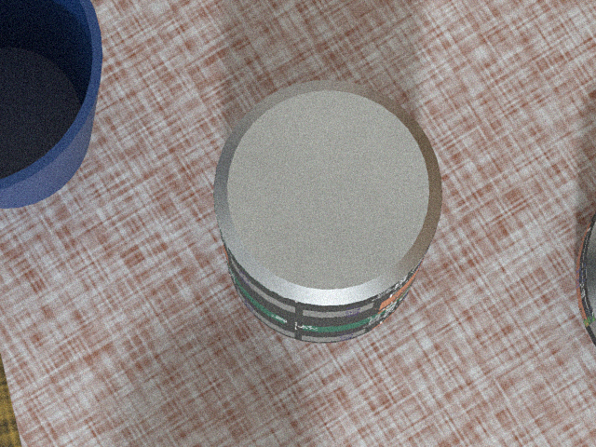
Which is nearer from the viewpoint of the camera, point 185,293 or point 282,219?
point 282,219

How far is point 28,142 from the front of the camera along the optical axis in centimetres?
75.2

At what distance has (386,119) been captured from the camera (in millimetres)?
633

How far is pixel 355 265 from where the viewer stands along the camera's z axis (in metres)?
0.627

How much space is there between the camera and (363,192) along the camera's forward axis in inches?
24.82

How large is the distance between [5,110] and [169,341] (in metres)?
0.097

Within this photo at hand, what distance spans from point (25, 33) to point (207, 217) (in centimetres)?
8.7

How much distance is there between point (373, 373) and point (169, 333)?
71 millimetres

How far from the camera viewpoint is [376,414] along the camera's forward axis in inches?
29.24

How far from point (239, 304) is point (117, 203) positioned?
0.178 ft

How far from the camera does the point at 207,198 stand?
2.472 feet

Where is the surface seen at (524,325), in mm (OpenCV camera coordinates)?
(77, 35, 747)

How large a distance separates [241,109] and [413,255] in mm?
147

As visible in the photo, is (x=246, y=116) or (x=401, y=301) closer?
(x=246, y=116)

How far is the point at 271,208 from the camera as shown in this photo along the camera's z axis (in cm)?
63.0

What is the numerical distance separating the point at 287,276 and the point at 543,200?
15.6 centimetres

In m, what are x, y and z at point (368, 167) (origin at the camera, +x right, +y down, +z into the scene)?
(0.020, -0.016, 0.631)

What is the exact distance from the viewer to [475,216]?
2.470ft

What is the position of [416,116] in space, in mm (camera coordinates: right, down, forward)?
(41, -37, 758)

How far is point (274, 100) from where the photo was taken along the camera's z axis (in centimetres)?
63.6

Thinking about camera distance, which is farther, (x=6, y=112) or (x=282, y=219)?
(x=6, y=112)
